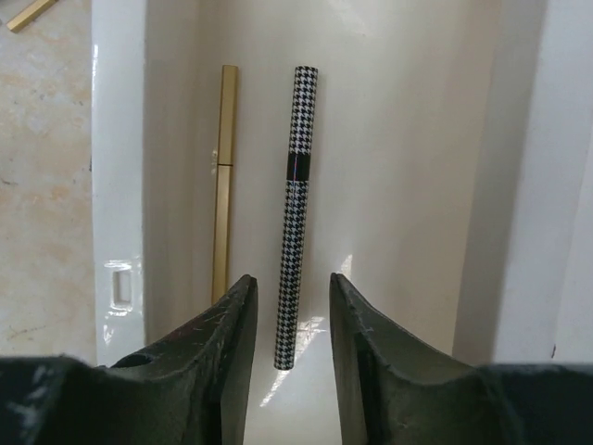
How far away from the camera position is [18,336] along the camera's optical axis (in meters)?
0.330

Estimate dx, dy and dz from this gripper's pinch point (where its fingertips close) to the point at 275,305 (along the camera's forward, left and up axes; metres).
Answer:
(0.031, 0.008, -0.016)

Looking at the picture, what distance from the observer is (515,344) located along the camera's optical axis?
9.8 centimetres

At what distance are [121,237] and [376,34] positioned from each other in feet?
0.430

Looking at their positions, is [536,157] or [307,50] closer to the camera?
[536,157]

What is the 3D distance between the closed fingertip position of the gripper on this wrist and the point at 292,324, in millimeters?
32

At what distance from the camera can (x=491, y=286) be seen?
0.332 ft

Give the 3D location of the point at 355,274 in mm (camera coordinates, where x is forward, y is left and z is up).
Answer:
(181, -27, -24)

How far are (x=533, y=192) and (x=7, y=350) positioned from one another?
1.293 ft

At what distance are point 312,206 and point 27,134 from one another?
261 millimetres

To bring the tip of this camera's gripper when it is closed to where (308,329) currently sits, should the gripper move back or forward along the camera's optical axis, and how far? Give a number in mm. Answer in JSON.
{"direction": "forward", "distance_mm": 34}

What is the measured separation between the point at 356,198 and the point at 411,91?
0.171 ft

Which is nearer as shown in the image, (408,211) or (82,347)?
(408,211)

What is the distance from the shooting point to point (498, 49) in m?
0.107

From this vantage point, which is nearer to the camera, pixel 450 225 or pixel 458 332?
pixel 458 332

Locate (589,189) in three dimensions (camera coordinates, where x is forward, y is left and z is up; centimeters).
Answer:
(10.4, -7.8, 0.9)

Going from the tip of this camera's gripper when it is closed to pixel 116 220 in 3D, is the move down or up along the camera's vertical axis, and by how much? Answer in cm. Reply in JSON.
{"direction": "up", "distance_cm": 2.2}

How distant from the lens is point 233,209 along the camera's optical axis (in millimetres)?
169

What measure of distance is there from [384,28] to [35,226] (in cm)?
30.0

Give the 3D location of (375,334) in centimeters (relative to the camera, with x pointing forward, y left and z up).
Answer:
(8.8, -1.8, -2.5)

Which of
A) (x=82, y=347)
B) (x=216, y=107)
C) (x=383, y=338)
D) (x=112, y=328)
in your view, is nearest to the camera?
(x=383, y=338)

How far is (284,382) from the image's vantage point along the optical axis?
18.5 centimetres

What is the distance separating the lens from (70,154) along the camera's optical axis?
31.6cm

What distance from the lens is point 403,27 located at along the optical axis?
0.555 feet

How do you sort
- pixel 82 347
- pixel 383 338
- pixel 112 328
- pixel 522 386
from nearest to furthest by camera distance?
pixel 522 386, pixel 383 338, pixel 112 328, pixel 82 347

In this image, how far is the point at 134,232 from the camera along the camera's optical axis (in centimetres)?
10.9

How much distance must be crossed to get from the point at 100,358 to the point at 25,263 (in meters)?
0.266
